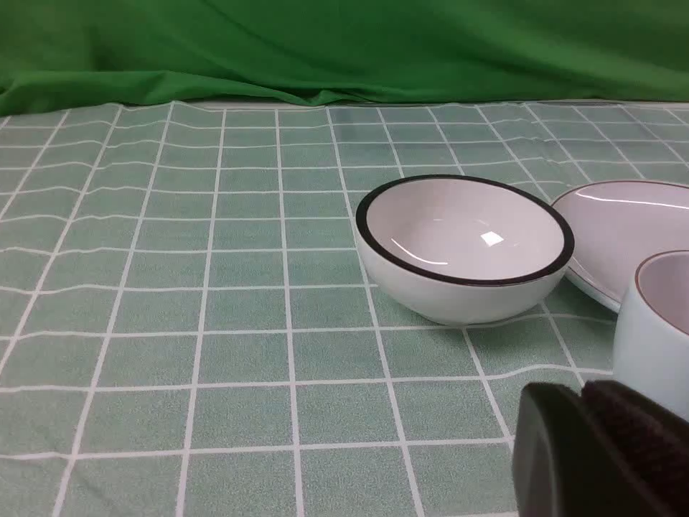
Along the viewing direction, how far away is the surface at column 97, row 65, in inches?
Approximately 23.4 in
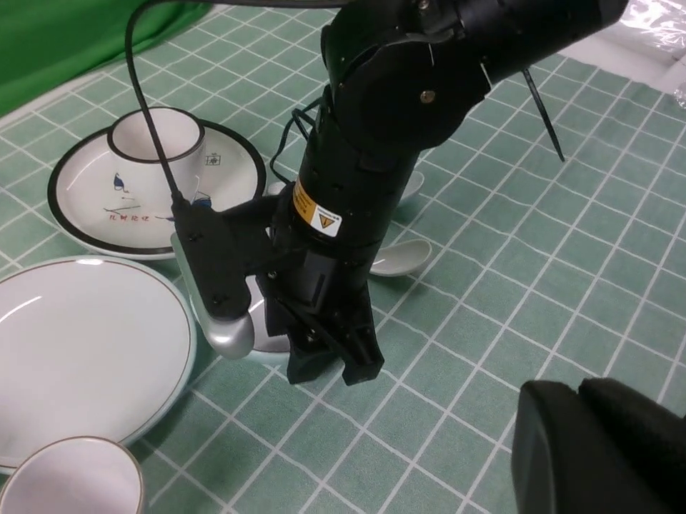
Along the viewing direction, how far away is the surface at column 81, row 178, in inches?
Approximately 22.9 in
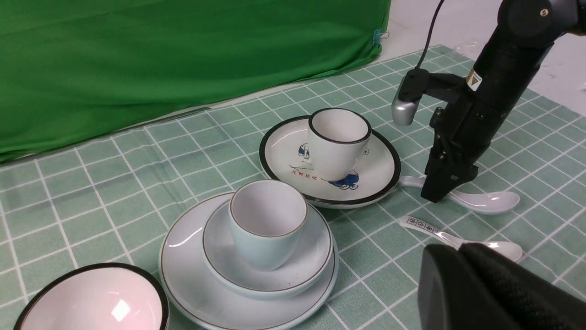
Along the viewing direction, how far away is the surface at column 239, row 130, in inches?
Approximately 24.3 in
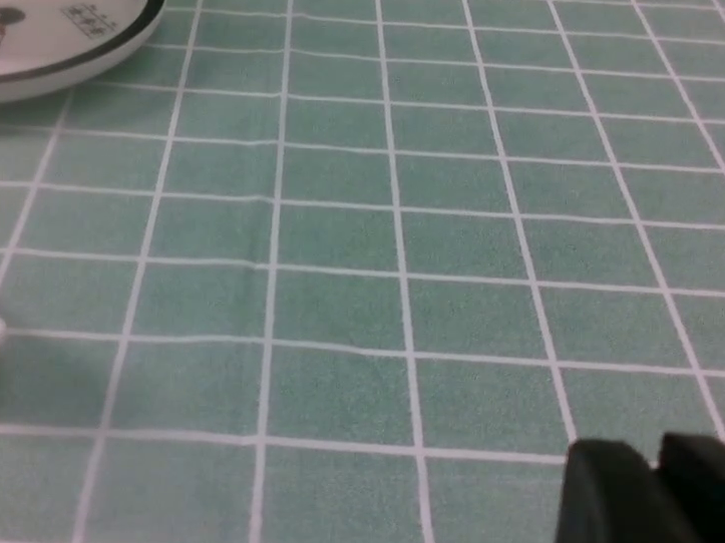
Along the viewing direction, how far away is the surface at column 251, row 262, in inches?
Approximately 13.1 in
